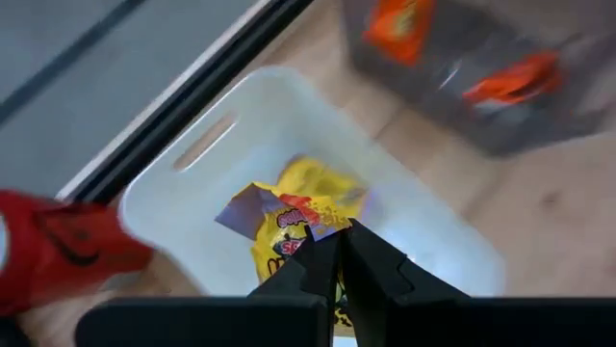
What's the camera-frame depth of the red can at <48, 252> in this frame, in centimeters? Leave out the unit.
15.9
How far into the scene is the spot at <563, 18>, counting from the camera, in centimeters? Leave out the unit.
28.1
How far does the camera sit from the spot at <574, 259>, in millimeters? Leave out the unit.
242
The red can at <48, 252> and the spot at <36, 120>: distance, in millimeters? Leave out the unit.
1438
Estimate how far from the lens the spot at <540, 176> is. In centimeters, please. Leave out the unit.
25.6
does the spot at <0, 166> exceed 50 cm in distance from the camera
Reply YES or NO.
YES
